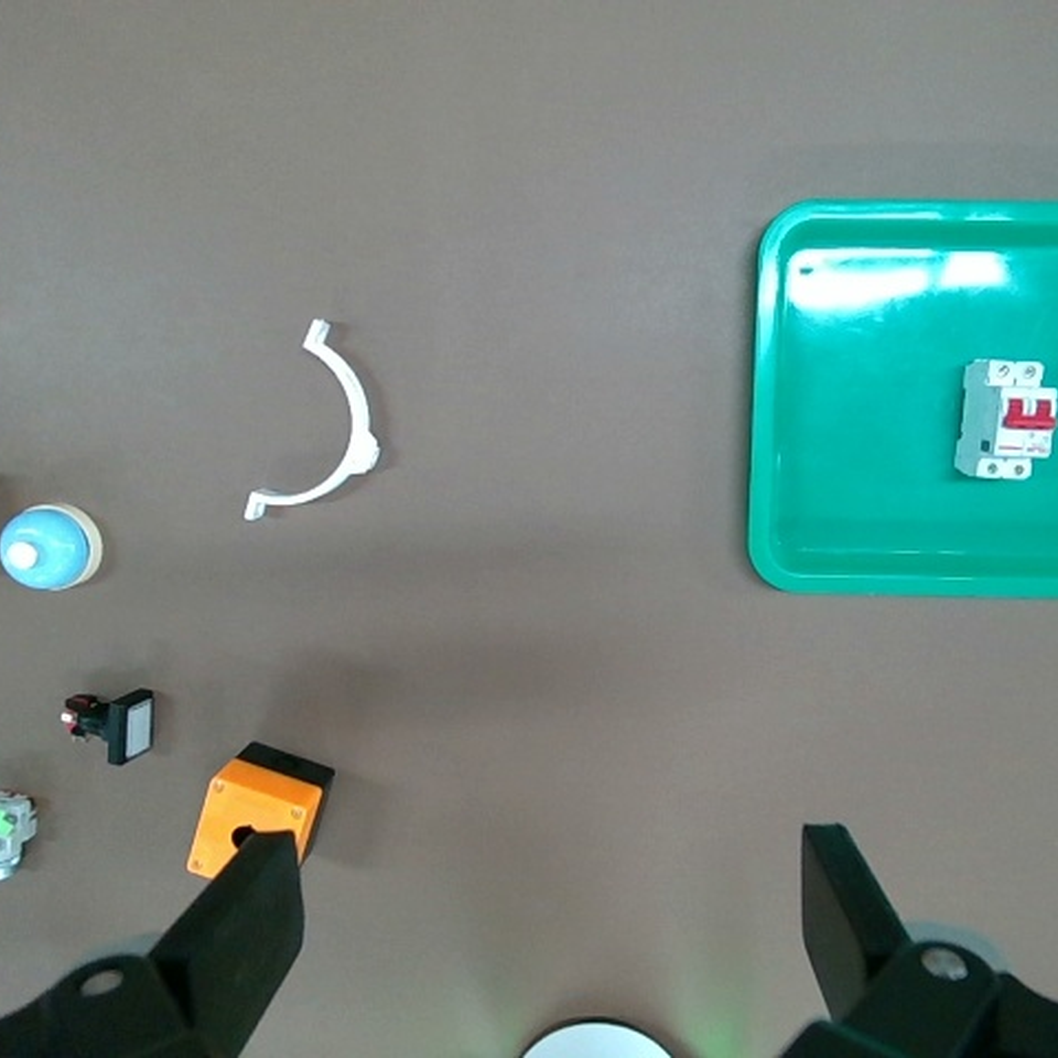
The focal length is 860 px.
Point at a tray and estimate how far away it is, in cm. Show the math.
Position in the image: (821, 508)
Endpoints: (1004, 595), (1012, 202)
Size in pixels = √((1012 - 1004)² + (595 - 202)²) = 393 px
True size ≈ 26.2 cm
Depth = focal length × true size / size in pixels = 860 × 26.2 / 393 = 57.3 cm
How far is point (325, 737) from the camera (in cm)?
65.9
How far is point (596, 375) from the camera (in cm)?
60.4
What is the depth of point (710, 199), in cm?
58.0
